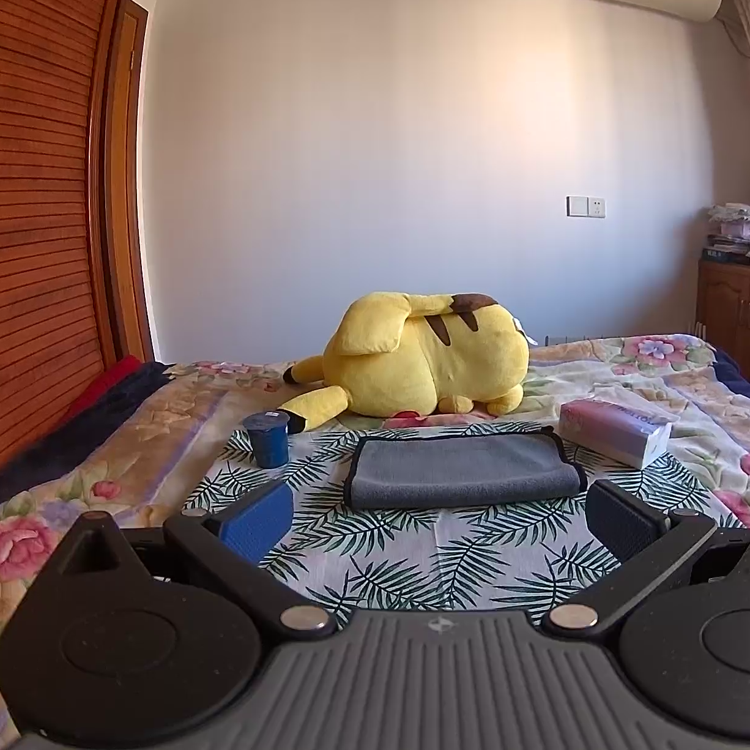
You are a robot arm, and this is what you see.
Which object would measure longer with a ruler, the small blue cup or the pink tissue pack?
the pink tissue pack
the spot where the small blue cup at (267, 438) is: what camera-relative move (left/right, up/down, forward/back) gets the pink tissue pack at (616, 432) there?
left by 19.2 inches, down by 0.3 inches, back by 0.7 inches
With the grey towel at (463, 469) as the goal, is the required motion of the pink tissue pack to the left or to the right in the image?
left
Is the yellow plush toy narrow enough to be grasped by fingers that can open only to 4 inches?
no
